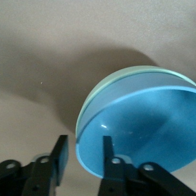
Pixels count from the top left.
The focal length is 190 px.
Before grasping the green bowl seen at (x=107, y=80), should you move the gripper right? Yep.
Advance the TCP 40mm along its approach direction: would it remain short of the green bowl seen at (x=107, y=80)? Nope.
